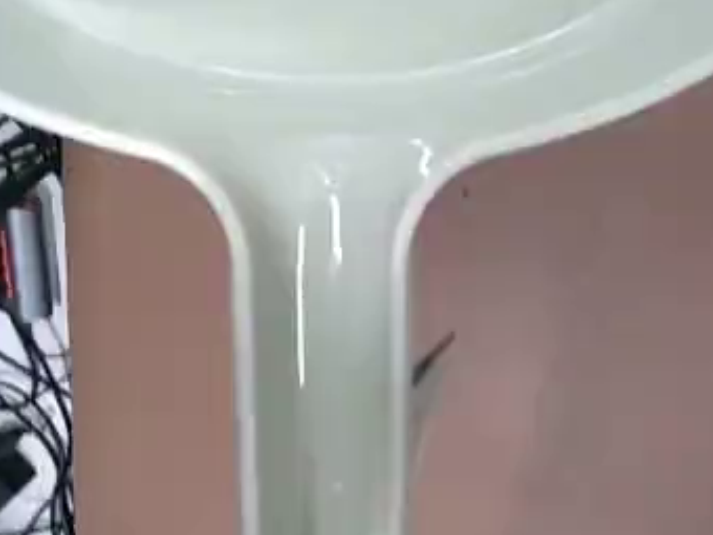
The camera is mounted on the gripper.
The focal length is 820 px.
Operator: Which is closest to the camera between the spot at [575, 429] and the spot at [443, 5]?
Robot: the spot at [443, 5]
Operator: the spot at [663, 401] vs the spot at [437, 471], which is further away
Robot: the spot at [437, 471]
Operator: For this image, determine the depth of the spot at [437, 254].
Robot: 525 millimetres
Operator: Which is closer to where the photo was taken from, the spot at [139, 210] or the spot at [284, 139]?
Robot: the spot at [284, 139]
